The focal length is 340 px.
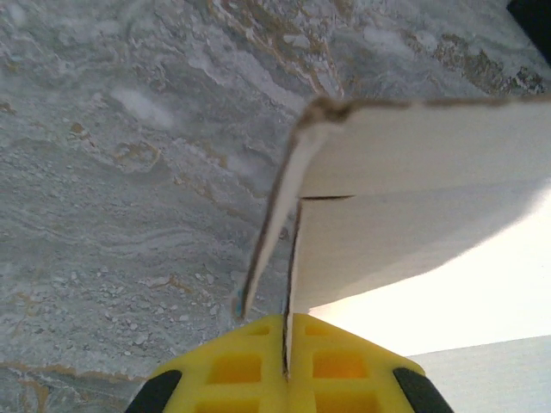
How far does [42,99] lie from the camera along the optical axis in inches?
6.42

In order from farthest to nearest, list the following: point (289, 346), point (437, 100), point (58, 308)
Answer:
point (437, 100) > point (58, 308) > point (289, 346)

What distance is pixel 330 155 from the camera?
0.176 m

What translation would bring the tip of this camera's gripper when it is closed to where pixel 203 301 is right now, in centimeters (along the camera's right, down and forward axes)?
(-4.2, 1.5, 8.7)

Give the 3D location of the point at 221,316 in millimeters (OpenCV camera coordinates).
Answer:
(-31, 59, 182)

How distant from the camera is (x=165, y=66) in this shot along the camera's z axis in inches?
7.07

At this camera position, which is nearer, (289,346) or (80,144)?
(289,346)

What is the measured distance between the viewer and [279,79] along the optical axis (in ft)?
0.645

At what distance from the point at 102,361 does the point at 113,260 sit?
0.164 ft

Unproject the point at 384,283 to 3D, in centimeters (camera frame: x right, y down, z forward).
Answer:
(5.6, 4.1, 18.0)

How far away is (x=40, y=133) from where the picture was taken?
0.532 ft

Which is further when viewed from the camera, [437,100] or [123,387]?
[437,100]

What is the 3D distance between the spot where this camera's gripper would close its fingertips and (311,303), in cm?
8.4

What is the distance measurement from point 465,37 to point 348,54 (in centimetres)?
9.5

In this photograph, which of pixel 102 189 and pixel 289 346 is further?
pixel 102 189

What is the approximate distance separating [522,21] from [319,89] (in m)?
0.174

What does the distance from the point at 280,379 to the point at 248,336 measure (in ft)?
0.059

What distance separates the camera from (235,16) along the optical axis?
191 mm

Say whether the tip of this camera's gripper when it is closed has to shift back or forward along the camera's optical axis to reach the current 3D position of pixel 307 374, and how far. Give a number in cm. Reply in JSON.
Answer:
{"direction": "back", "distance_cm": 3.1}

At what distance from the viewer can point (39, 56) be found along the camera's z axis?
0.163 metres

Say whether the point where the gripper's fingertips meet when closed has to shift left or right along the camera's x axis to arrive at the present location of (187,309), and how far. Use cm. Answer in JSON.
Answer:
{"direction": "left", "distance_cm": 5.0}

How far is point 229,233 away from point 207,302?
0.126ft

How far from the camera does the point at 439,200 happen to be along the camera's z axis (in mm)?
185

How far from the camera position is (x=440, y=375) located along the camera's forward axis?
192 millimetres

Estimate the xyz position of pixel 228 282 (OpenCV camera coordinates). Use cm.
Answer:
(-2.8, 4.1, 18.4)

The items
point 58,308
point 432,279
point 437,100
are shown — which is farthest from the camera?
point 437,100
